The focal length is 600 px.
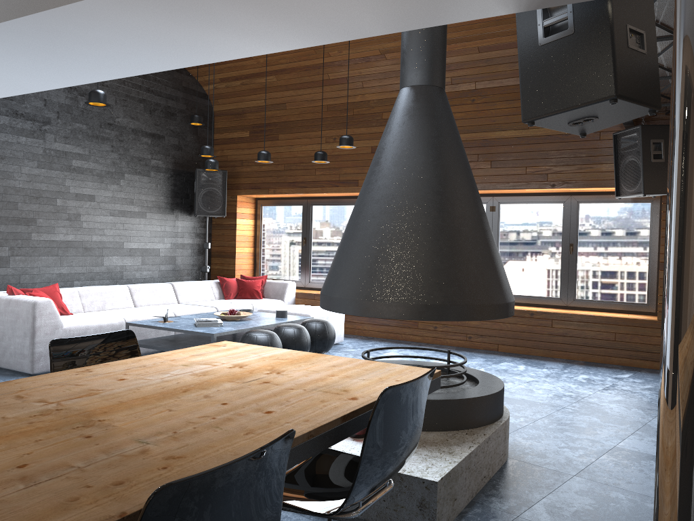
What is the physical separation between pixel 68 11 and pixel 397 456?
93.1 inches

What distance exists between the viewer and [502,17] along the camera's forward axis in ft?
21.7

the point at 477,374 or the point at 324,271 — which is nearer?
the point at 477,374

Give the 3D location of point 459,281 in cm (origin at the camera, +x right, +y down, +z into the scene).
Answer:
(60, 12, 324)

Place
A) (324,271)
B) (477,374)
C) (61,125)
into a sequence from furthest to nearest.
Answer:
(324,271), (61,125), (477,374)

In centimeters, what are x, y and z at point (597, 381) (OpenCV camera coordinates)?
(240, 117, 576)

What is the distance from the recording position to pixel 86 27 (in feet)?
9.47

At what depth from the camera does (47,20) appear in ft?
9.22

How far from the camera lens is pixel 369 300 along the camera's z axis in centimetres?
325

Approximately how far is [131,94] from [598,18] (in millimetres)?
6994

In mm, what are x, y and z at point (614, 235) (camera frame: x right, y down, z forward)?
(3146, -284, 7073)

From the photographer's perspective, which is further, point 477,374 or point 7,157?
point 7,157

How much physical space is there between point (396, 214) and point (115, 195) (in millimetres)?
5700

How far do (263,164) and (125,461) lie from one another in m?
7.92

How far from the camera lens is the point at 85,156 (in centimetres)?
753

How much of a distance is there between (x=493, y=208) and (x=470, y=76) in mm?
1673

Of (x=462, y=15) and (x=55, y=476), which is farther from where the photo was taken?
(x=462, y=15)

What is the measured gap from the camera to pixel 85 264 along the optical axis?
24.9 feet

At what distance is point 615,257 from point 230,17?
229 inches

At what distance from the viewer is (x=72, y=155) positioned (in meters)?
7.37

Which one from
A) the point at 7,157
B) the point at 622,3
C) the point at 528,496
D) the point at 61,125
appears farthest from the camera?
the point at 61,125

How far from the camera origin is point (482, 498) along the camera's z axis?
298 centimetres

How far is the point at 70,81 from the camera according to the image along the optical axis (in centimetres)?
389
